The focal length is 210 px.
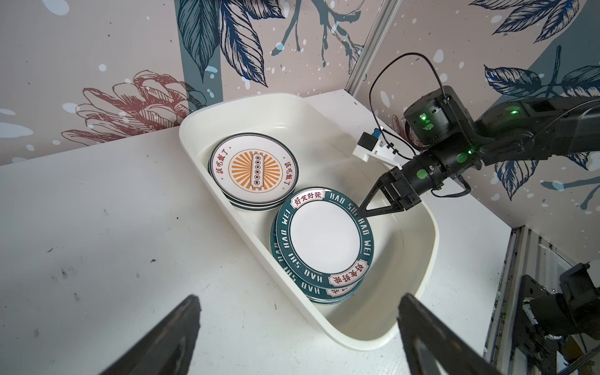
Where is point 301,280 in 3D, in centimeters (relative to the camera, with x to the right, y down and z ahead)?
(0.4, 14.2, 32.7)

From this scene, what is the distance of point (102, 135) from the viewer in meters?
0.412

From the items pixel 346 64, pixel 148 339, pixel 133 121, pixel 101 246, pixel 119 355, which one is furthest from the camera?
pixel 346 64

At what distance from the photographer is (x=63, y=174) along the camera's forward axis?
0.348 metres

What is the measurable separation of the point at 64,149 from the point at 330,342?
1.823ft

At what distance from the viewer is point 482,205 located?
0.646m

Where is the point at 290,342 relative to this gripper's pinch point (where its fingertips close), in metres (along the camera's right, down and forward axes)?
(-0.011, 0.160, 0.204)

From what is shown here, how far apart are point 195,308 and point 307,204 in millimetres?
335

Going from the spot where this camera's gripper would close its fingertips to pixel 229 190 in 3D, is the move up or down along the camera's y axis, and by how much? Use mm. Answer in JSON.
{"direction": "up", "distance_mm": 38}

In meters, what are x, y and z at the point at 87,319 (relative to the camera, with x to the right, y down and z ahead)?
(-0.253, 0.154, 0.253)

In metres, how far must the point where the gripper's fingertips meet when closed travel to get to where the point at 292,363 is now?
0.261

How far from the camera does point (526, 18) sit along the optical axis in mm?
498

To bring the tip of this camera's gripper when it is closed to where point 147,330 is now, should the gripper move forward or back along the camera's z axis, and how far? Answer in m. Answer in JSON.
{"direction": "forward", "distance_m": 0.168}

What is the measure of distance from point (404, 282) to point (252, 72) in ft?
1.830

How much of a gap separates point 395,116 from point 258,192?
655 mm

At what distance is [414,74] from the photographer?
714mm

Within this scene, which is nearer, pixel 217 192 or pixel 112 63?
pixel 217 192

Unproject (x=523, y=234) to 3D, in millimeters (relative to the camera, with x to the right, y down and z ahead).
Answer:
(658, 142, 615)

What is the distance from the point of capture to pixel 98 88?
1.198 feet

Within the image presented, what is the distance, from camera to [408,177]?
1.153 feet

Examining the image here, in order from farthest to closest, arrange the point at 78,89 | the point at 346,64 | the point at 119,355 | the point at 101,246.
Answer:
1. the point at 346,64
2. the point at 78,89
3. the point at 101,246
4. the point at 119,355

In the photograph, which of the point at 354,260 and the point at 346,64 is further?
the point at 346,64

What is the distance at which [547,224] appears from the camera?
1.998 ft

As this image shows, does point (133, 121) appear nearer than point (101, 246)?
No

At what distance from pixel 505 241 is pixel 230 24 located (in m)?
0.853

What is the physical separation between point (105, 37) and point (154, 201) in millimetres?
253

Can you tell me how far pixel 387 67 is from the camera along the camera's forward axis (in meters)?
0.712
